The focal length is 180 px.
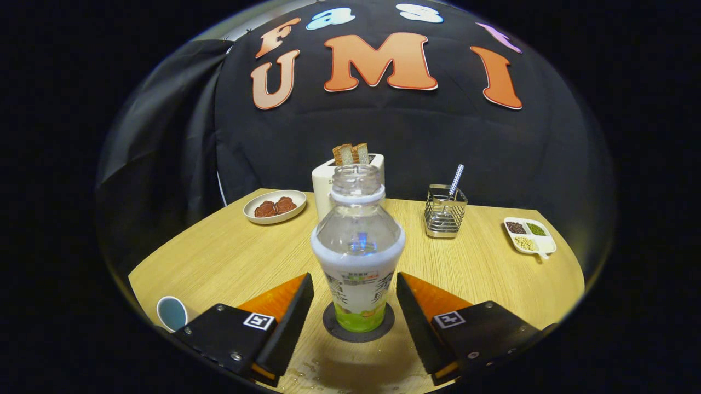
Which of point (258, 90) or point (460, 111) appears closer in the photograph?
point (460, 111)

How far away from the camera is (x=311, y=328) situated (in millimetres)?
158

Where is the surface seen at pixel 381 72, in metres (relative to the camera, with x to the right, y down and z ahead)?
(0.074, -0.435, 0.375)

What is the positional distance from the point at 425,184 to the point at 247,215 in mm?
517

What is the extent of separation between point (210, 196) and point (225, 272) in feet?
2.762

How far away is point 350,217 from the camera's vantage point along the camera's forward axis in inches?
3.85

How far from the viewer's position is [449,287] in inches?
8.20

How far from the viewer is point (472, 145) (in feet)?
1.311

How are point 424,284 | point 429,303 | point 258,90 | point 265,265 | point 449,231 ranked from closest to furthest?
point 429,303
point 424,284
point 265,265
point 449,231
point 258,90

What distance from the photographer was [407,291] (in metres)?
0.110

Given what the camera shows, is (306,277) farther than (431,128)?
No

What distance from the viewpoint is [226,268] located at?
0.248 m

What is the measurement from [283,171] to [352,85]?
46.9 cm

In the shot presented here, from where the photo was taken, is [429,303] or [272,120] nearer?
[429,303]

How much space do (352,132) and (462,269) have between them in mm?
499

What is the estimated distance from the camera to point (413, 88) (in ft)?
1.232

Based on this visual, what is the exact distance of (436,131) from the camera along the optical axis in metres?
0.422

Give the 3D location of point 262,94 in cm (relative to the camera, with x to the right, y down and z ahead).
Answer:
(-39.2, -53.2, 54.1)

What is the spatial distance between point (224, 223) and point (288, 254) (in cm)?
29.1

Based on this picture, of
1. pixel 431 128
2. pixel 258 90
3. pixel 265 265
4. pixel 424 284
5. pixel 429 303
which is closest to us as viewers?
pixel 429 303

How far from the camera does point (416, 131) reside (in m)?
0.443

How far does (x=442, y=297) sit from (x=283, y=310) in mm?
100

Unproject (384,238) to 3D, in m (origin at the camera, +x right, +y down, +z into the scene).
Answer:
(0.016, 0.021, 0.096)
